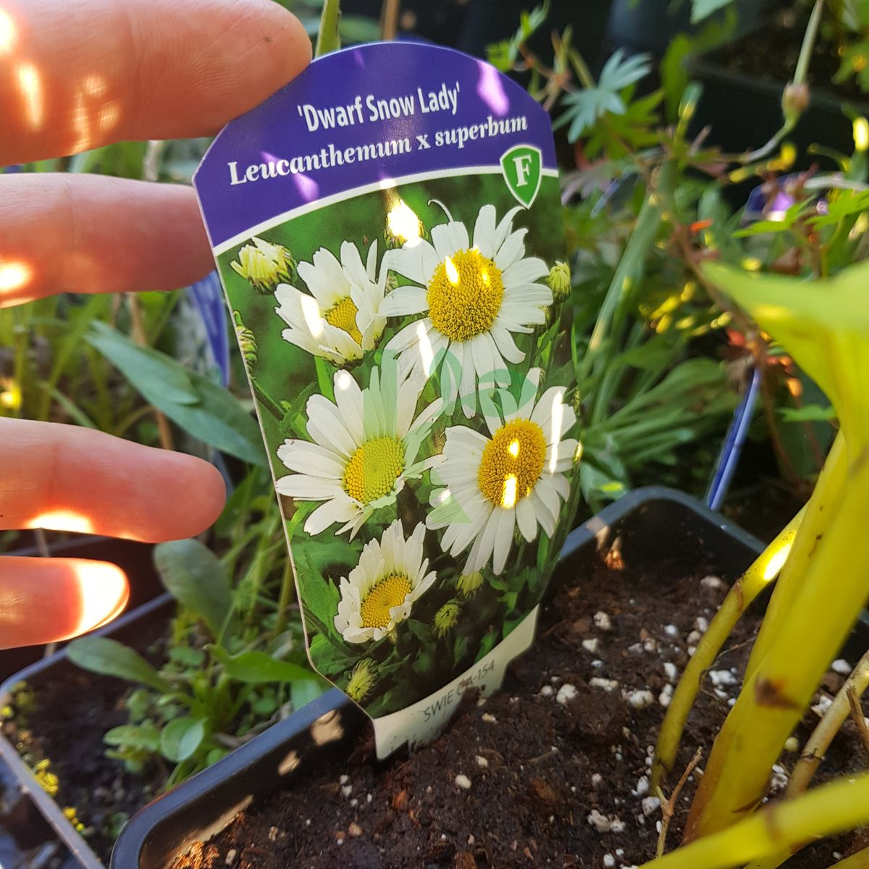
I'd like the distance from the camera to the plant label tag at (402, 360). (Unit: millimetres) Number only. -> 197
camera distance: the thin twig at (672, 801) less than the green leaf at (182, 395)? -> Yep.
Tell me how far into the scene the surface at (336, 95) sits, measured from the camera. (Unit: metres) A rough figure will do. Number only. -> 0.18
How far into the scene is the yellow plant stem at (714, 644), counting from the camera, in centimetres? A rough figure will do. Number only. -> 20
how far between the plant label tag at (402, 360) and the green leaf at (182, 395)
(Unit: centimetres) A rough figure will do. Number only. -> 7
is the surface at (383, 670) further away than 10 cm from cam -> Yep.
